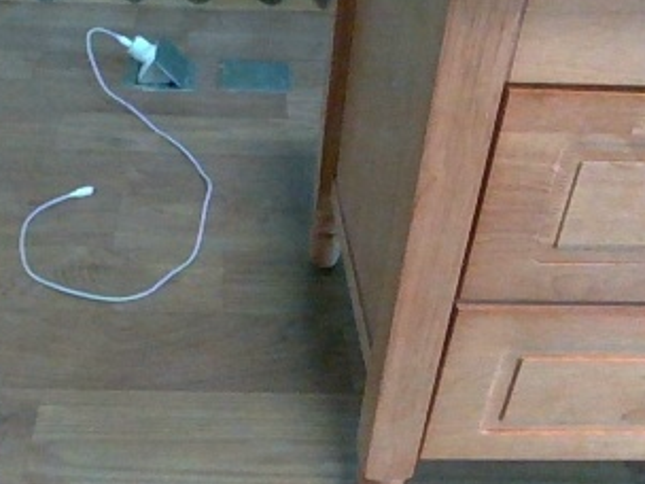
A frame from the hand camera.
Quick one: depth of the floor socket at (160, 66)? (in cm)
138.5
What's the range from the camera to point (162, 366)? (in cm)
85.8
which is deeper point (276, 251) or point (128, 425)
point (276, 251)
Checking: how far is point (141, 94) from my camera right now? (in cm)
133.6
